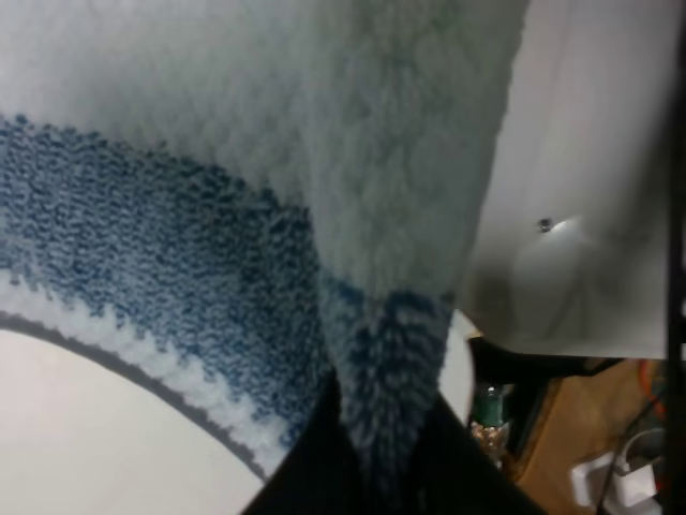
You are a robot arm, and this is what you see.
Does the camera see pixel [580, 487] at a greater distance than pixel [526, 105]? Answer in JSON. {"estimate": true}
